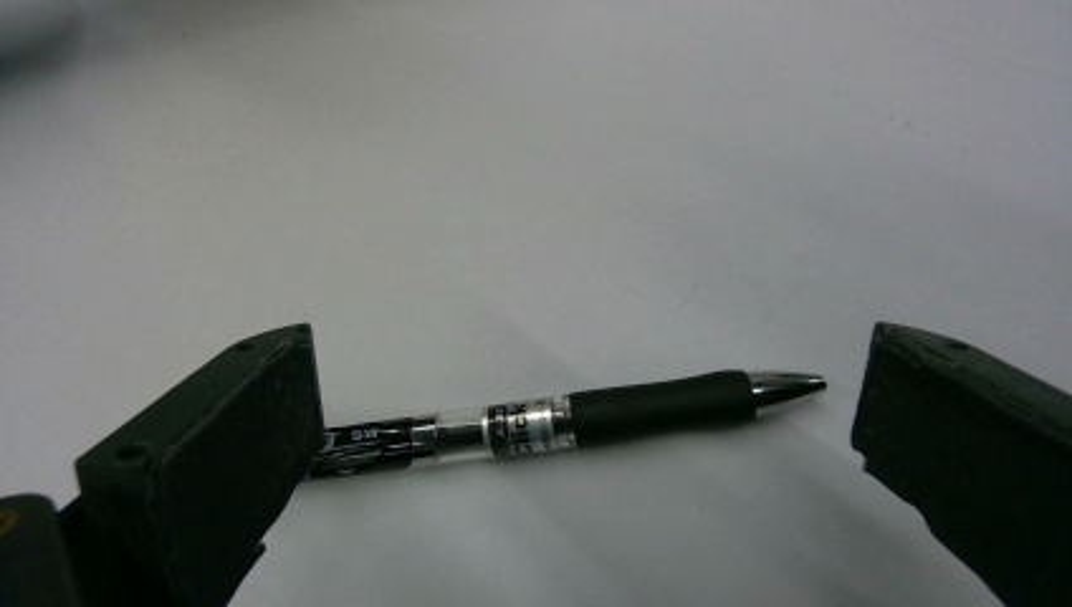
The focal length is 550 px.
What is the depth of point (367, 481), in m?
0.129
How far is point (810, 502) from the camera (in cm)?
11.2
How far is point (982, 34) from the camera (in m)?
0.167
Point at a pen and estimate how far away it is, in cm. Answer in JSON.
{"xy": [608, 416], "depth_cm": 11.9}
